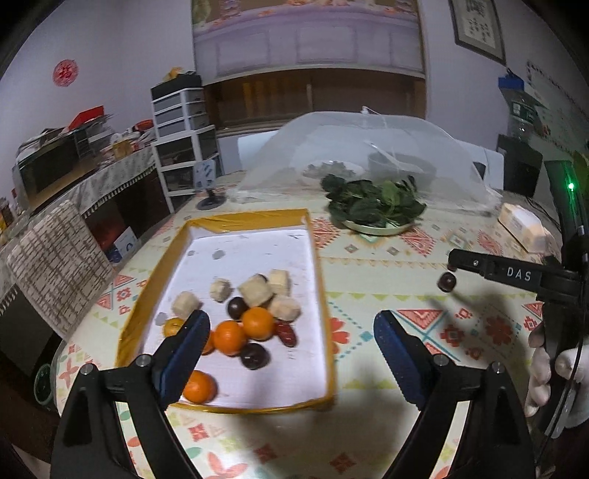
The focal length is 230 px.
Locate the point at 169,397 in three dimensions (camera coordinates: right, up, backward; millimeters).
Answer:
(-45, -54, -60)

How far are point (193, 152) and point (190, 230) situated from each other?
113.8cm

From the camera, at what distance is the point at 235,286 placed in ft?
1.002

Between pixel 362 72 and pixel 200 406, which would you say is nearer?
pixel 200 406

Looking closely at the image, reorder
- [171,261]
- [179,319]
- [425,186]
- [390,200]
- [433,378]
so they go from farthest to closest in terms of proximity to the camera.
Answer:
1. [425,186]
2. [390,200]
3. [171,261]
4. [179,319]
5. [433,378]

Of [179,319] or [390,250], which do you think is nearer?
[179,319]

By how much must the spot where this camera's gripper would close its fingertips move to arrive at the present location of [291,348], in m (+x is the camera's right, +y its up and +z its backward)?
(-0.001, -0.070, -0.093)

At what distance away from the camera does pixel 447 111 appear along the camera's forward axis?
3.369 ft

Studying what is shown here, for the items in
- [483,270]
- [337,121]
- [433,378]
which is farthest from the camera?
[337,121]

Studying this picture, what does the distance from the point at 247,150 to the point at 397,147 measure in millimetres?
675

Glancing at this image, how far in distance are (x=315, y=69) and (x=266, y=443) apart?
66.09 inches

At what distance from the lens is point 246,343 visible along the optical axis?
21.6 cm

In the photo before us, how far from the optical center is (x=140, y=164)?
46.33 inches

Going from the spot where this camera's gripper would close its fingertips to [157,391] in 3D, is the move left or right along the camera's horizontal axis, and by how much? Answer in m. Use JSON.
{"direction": "left", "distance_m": 0.048}

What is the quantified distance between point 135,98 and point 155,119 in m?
0.546

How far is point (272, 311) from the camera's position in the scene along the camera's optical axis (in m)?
0.240

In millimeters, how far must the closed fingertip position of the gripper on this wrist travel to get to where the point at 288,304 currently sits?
116

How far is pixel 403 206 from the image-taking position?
36.4cm

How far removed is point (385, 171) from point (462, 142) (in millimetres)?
708

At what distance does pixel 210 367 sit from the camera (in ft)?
0.677

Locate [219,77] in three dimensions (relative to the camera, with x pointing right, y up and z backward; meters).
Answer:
(-0.494, 1.167, -1.146)

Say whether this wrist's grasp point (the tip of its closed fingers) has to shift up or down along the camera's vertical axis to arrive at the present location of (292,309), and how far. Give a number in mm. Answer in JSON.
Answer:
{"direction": "down", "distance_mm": 30}

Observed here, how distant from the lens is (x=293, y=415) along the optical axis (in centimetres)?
16.7

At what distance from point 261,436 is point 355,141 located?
64.1 cm

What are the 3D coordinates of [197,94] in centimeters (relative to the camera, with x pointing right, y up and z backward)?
(-63.7, 104.4, -116.0)

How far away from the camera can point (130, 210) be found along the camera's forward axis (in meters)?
1.458

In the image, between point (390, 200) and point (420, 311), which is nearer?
point (420, 311)
